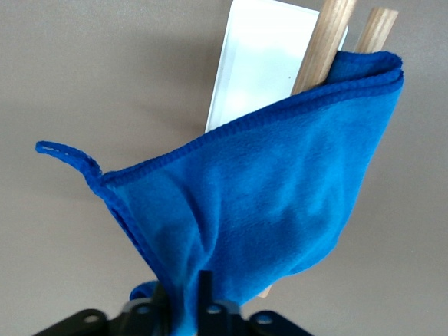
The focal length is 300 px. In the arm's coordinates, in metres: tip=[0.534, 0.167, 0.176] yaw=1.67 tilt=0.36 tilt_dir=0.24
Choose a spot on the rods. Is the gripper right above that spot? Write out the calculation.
Rods: pixel (333, 39)
Where the gripper would land: (185, 172)
Gap right in the image ≈ 0.081 m
Gap up in the image ≈ 0.129 m
Image right, in the arm's axes = (cos(yaw), sin(yaw)) = (cos(1.67), sin(1.67)) = (-0.099, 0.995)
Image up, in the arm's axes = (-sin(yaw), cos(yaw)) = (-0.995, -0.099)
Move = gap right × image right + gap up × image up = 0.081 × (-0.099, 0.995) + 0.129 × (-0.995, -0.099) = (-0.136, 0.068) m
New position = tip + move = (0.534, 0.167) + (-0.136, 0.068) = (0.398, 0.235) m
Distance to move = √((-0.136)² + 0.068²) = 0.152 m
Lined up (within 0.02 m)? 0.152 ≥ 0.02, so no
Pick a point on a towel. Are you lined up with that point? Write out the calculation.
Towel: pixel (264, 199)
Where the gripper would land: (185, 172)
Gap right in the image ≈ 0.043 m
Gap up in the image ≈ 0.056 m (measured in the arm's xy plane; from this camera angle, the point appears below the landing spot)
Image right, in the arm's axes = (cos(yaw), sin(yaw)) = (cos(1.67), sin(1.67)) = (-0.099, 0.995)
Image up, in the arm's axes = (-sin(yaw), cos(yaw)) = (-0.995, -0.099)
Move = gap right × image right + gap up × image up = 0.043 × (-0.099, 0.995) + 0.056 × (-0.995, -0.099) = (-0.060, 0.037) m
New position = tip + move = (0.534, 0.167) + (-0.060, 0.037) = (0.474, 0.204) m
Distance to move = √((-0.060)² + 0.037²) = 0.070 m
Lined up (within 0.02 m)? 0.070 ≥ 0.02, so no
